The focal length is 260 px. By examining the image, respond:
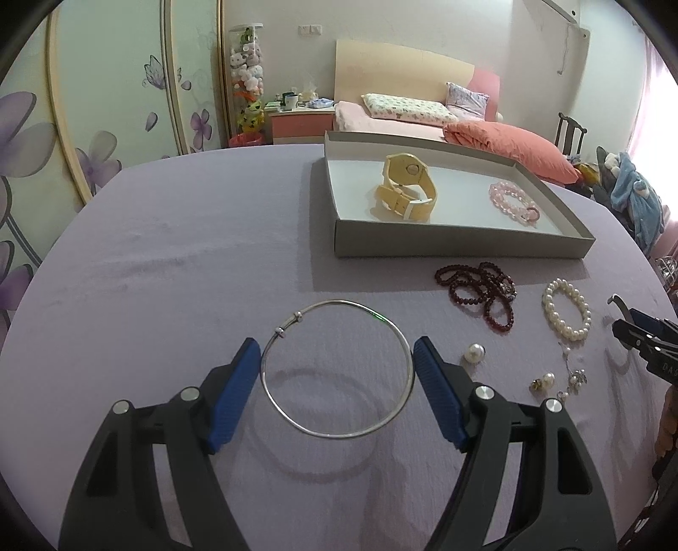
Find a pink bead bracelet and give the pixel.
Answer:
[512, 201]

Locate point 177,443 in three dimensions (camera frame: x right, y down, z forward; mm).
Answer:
(-43, 45, 49)

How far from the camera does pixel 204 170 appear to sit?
303mm

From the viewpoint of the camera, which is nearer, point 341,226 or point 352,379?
point 352,379

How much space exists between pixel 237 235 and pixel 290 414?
6.05 inches

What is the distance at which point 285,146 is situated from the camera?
0.355 m

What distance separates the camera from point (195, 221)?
22.5 centimetres

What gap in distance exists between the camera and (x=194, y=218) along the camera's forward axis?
229mm

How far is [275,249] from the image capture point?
20.3 cm

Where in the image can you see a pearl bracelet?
(565, 309)

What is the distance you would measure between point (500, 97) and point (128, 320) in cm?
286.7

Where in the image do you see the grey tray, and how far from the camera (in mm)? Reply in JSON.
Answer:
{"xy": [462, 246], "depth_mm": 194}

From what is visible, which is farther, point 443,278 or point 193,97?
point 193,97

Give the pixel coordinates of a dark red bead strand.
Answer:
[479,292]

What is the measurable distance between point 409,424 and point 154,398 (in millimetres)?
150

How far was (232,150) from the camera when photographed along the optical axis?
0.347 meters

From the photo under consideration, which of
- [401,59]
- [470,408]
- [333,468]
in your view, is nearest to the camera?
[470,408]

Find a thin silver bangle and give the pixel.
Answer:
(398,335)

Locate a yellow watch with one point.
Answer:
(407, 186)

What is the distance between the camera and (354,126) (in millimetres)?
1349

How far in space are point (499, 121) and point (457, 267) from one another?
256.5cm

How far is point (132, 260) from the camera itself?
18.7cm

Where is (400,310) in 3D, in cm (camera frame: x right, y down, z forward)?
(4.2, 2.2, 17.0)
